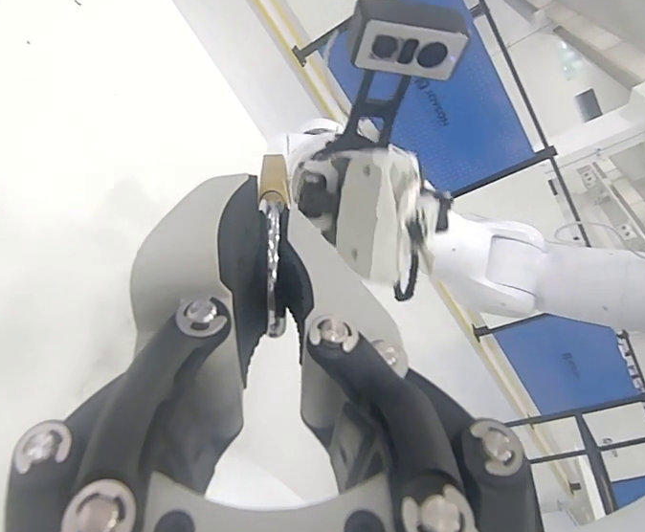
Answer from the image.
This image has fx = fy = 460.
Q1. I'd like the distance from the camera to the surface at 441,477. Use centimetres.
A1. The camera is 7.8 cm from the surface at 441,477.

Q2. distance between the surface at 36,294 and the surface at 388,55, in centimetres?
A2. 27.5 cm

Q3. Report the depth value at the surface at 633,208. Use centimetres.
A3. Estimated at 616.3 cm.

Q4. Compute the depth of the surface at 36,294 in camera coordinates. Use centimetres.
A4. Close to 29.3 cm.

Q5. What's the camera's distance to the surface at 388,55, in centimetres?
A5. 26.4 cm from the camera.

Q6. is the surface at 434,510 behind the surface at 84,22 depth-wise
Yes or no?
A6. No.

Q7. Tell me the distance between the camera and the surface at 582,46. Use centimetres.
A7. 646.0 cm.

